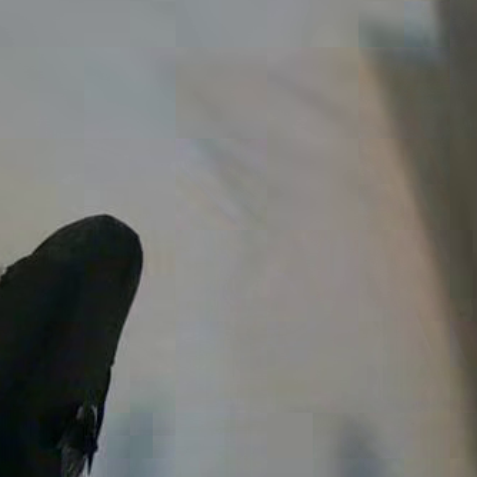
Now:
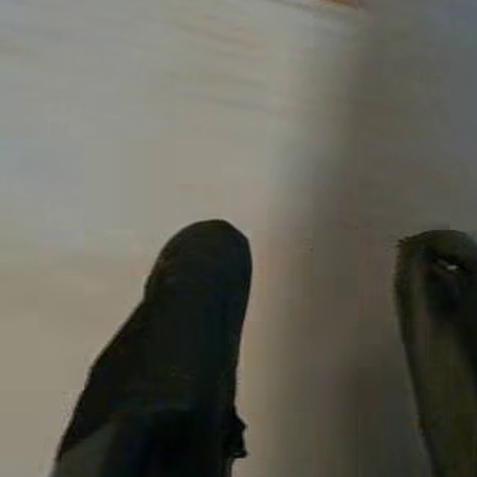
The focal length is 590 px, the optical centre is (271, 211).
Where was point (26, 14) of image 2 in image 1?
out of view
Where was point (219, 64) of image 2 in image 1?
out of view
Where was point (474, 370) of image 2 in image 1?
on the gripper
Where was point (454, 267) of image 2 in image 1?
on the gripper
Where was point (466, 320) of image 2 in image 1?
on the gripper
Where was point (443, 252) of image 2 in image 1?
on the gripper
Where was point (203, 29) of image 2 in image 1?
out of view
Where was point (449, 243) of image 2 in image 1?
on the gripper
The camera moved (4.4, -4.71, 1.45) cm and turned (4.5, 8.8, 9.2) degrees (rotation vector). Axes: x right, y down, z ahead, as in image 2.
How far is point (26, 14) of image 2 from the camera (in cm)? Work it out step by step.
In image 1: out of view, so can't triangulate
Depth by eye ≈ 50.0 cm
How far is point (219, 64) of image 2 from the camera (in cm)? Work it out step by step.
In image 1: out of view, so can't triangulate
Depth by eye ≈ 48.1 cm
